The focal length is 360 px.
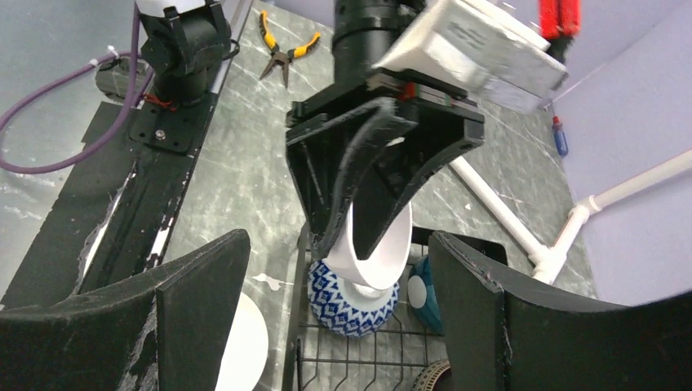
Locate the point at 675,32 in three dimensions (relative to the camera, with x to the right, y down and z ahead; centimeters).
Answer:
(58.4, -29.1, 63.6)

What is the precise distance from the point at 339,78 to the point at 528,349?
0.180 meters

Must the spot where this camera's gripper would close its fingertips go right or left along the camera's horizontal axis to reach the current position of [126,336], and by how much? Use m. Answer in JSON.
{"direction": "left", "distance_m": 0.039}

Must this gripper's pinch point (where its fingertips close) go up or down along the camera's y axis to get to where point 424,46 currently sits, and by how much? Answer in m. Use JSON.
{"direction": "up", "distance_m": 0.081}

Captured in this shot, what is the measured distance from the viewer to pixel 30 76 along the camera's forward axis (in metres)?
0.432

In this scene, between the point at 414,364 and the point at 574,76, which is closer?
the point at 414,364

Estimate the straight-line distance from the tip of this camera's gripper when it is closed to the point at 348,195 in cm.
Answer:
6.3

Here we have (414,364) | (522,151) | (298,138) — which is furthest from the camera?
(522,151)

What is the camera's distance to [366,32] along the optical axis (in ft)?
0.667

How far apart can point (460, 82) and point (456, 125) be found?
6.1cm

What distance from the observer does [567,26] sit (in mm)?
142

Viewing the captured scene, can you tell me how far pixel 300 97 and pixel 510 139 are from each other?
1.474 feet

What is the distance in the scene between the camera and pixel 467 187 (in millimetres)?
631

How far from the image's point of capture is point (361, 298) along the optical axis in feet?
1.271

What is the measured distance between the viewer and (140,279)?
0.090m

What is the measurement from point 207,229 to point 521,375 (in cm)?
42.0

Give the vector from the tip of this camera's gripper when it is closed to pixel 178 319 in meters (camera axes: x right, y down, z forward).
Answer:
(-0.038, 0.013, -0.060)

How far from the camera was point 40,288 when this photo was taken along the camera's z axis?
1.124ft

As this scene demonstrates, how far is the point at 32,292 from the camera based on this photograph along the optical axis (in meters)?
0.339

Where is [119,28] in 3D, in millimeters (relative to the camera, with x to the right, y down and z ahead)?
(-338, -241, 509)

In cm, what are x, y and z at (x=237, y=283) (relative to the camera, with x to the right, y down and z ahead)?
(-4.4, 3.4, 13.5)

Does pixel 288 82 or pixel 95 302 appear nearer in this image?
pixel 95 302

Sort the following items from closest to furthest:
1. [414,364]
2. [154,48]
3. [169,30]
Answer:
1. [169,30]
2. [154,48]
3. [414,364]

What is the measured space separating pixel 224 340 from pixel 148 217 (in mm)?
350

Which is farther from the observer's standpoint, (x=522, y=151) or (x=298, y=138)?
(x=522, y=151)

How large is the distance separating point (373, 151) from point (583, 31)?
74.6 cm

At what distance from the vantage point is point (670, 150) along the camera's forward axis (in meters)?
0.591
